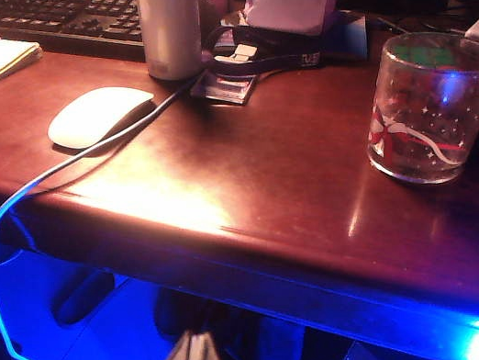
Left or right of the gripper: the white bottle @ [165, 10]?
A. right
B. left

B

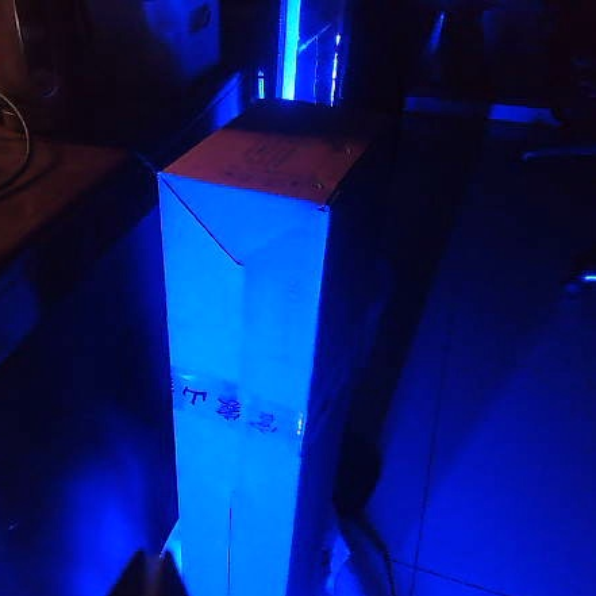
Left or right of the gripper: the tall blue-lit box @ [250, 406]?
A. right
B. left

A

